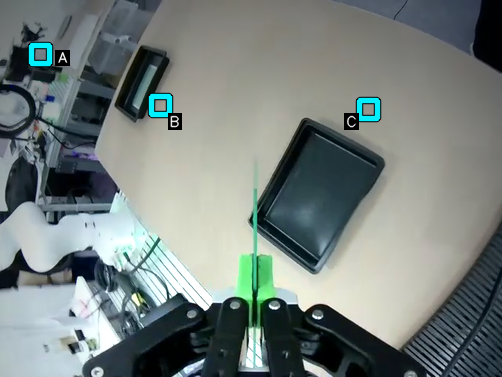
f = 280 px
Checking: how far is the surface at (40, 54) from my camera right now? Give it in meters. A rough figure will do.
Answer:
2.1
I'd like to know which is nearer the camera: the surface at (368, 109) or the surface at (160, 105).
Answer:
surface at (368, 109)
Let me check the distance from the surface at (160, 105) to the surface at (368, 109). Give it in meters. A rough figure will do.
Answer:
0.5
